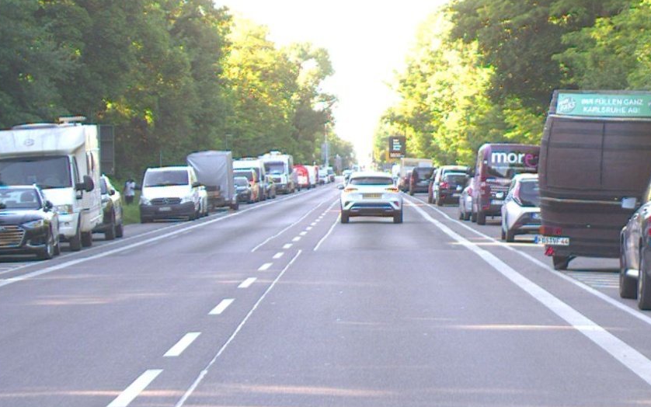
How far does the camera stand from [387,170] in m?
77.2

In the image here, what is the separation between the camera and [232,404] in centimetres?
1698

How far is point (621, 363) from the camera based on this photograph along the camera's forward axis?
66.8ft

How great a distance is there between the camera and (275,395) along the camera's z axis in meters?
17.7

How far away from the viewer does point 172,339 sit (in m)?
23.3
